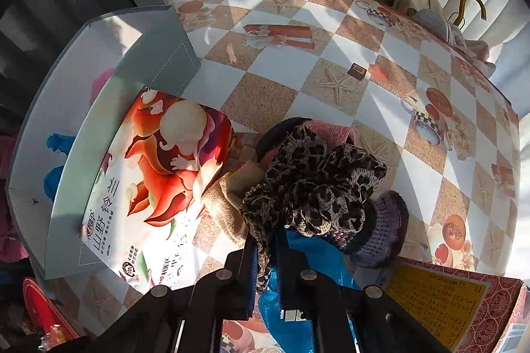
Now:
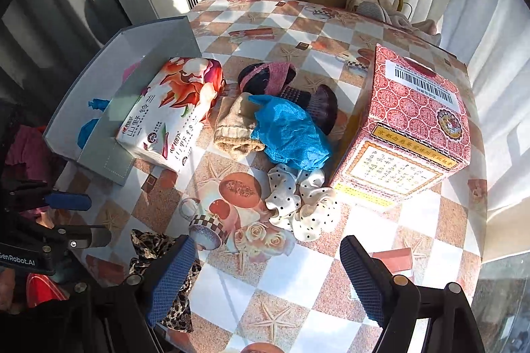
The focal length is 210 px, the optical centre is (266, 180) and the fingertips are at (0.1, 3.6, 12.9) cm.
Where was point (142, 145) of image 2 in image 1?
[118, 273]
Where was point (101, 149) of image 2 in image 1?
[68, 246]
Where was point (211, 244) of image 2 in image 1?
out of view
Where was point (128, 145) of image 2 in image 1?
[100, 255]
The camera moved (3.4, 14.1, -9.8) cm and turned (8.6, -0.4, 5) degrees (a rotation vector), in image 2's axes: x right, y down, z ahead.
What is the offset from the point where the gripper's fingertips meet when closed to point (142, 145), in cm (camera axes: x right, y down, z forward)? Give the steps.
In image 1: (118, 273)
Lens distortion: too large to triangulate
Estimated depth ≈ 20.7 cm
Right of the camera ≈ -14.2 cm
Down from the camera ≈ -4.0 cm
From the fingertips = (right, down, depth) - fingertips = (-14.2, -4.0, 20.7) - (0.1, 3.6, 12.9) = (-14.3, -7.6, 7.8) cm
Is that point where the fingertips would close? no
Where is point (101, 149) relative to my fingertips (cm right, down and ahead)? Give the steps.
In image 1: (68, 246)
Lens distortion: too large to triangulate
Estimated depth ≈ 20.6 cm
Right of the camera ≈ -21.3 cm
Down from the camera ≈ -3.9 cm
From the fingertips = (right, down, depth) - fingertips = (-21.3, -3.9, 20.6) - (0.1, 3.6, 12.9) = (-21.4, -7.5, 7.7) cm
Is that point where the fingertips would close? no
